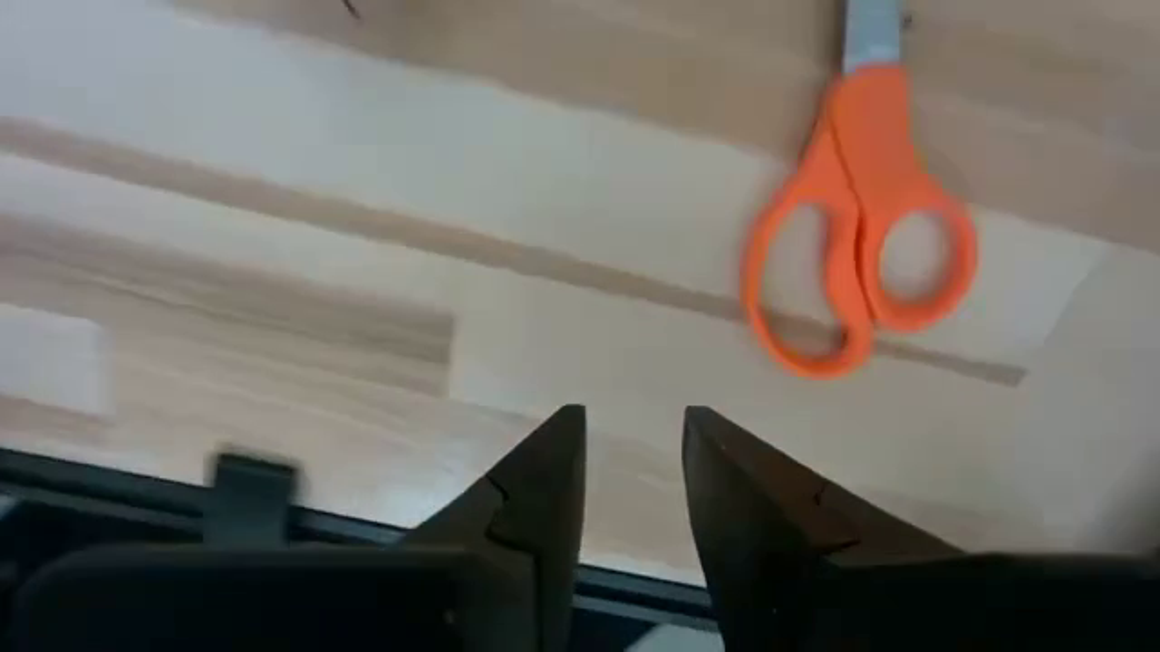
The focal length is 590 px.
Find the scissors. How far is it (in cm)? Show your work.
Pixel: (863, 180)
Edge pixels: (800, 167), (976, 239)
Size in the image = √((976 - 800)² + (239 - 167)²) = 190 px
Actual size ≈ 4.8 cm
Depth = focal length × actual size / size in the image = 590 × 4.8 / 190 = 14.9 cm
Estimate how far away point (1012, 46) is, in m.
0.129
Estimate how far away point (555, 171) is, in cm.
14.4
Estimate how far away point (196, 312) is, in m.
0.164
